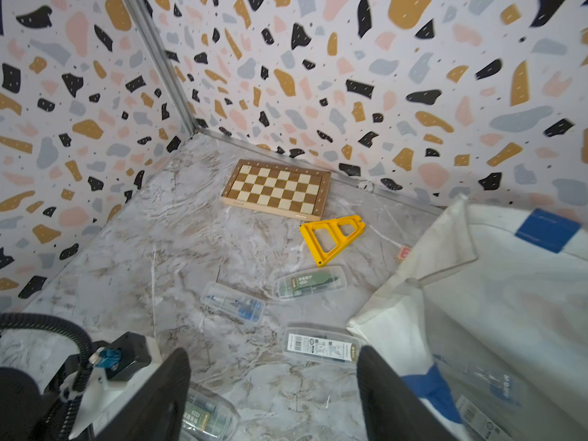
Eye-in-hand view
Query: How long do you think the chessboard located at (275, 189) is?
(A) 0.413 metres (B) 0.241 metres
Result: (B)
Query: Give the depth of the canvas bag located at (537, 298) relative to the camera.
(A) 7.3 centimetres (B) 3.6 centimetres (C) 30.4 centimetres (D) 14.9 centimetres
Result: (C)
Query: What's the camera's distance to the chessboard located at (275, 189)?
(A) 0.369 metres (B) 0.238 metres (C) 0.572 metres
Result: (C)
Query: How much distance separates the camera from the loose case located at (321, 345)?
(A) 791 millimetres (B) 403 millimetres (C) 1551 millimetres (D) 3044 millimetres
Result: (B)
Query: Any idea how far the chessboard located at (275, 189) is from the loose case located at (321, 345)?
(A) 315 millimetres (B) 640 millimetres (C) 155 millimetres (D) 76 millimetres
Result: (A)
